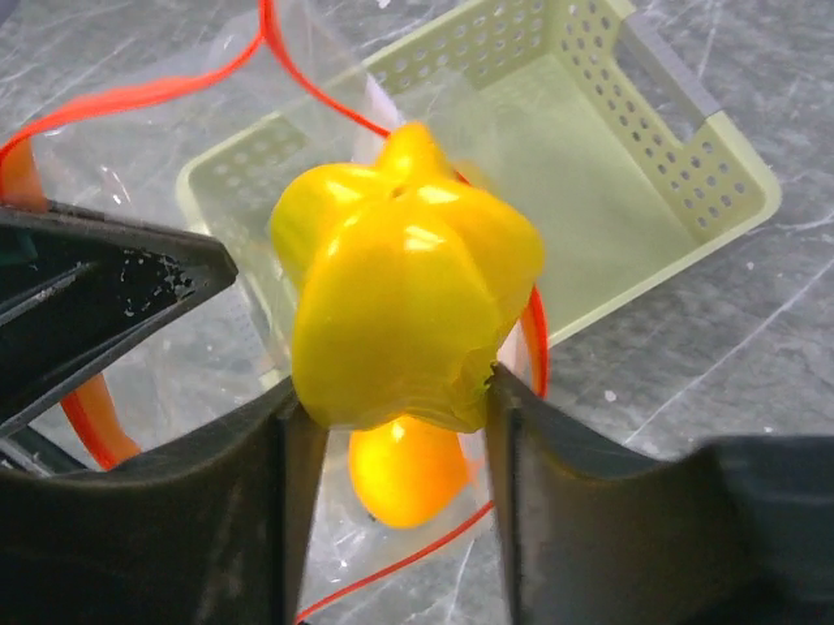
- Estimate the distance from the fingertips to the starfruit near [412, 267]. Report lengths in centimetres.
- 4.9 centimetres
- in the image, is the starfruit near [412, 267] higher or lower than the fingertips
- higher
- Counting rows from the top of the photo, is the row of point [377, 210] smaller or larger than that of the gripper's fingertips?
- smaller
